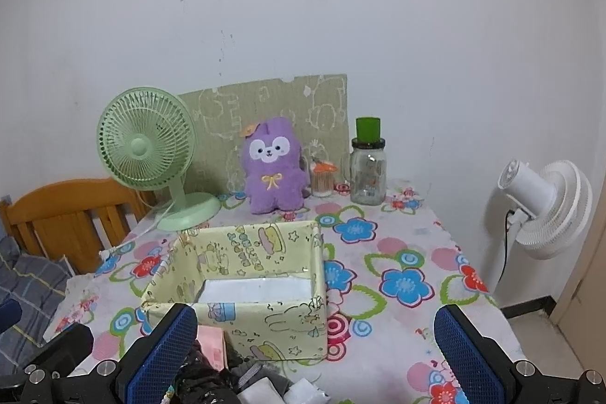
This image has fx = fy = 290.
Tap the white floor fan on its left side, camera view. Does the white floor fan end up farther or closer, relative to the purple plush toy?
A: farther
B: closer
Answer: A
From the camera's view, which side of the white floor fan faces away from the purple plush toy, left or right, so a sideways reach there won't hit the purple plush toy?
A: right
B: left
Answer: A
